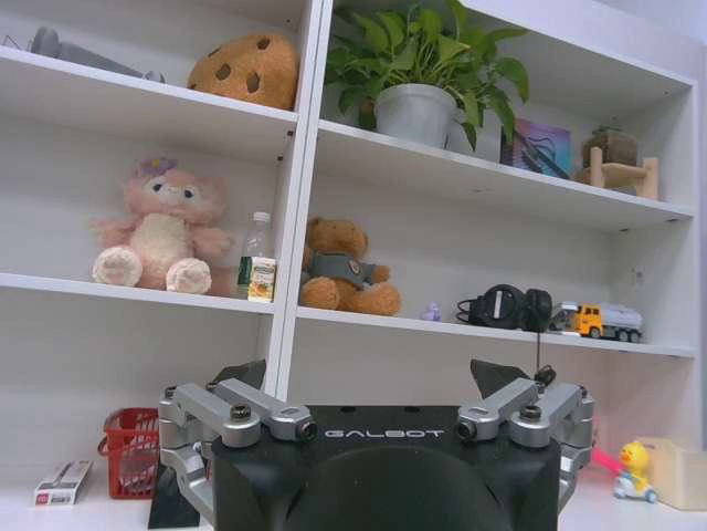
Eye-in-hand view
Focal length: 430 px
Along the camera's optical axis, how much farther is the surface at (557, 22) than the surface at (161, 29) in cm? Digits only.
36.5
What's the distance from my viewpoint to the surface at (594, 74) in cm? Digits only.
108.8
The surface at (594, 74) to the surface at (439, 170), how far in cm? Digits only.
53.8
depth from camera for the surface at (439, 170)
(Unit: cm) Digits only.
93.0
